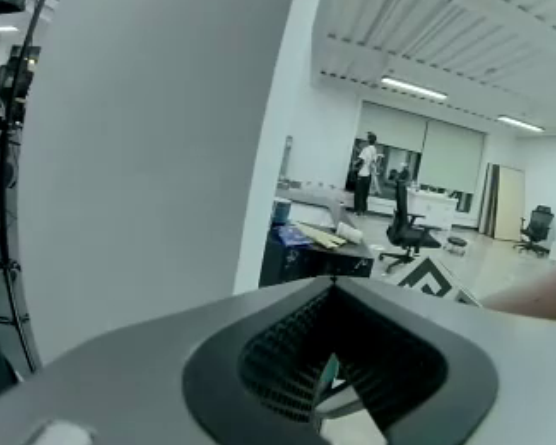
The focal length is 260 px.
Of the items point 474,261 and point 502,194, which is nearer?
point 474,261

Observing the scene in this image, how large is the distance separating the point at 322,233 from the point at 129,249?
74.6 centimetres

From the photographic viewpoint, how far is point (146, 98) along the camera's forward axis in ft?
0.557

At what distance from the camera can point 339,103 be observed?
437.7 centimetres

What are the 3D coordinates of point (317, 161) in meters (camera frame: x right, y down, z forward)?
(0.743, -1.158, 4.821)

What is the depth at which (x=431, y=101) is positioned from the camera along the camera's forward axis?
3673mm

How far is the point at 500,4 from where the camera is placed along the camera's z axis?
115.0 cm

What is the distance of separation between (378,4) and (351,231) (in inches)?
104.85

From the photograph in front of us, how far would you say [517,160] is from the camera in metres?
3.543

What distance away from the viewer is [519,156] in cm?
351.7

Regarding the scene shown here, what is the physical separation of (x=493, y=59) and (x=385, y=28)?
5.036 feet

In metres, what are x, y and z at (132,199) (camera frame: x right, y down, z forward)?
(-0.111, -0.013, 0.192)

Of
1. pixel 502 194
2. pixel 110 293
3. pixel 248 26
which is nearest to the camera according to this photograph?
pixel 248 26

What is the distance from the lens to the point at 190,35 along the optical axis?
0.153 meters

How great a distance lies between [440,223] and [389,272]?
2.576m

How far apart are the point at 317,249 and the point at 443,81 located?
4086 mm

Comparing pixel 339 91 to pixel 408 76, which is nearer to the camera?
pixel 408 76

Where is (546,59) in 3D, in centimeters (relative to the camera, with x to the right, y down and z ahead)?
(309.5, -172.6, 156.4)

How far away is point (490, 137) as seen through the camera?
11.666 feet

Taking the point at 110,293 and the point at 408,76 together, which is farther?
the point at 408,76

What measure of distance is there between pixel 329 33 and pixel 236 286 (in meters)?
3.893

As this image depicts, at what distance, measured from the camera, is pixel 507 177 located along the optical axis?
3531 millimetres

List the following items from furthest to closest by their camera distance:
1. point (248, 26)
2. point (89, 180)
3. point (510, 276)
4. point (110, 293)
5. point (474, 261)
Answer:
point (474, 261)
point (510, 276)
point (110, 293)
point (89, 180)
point (248, 26)
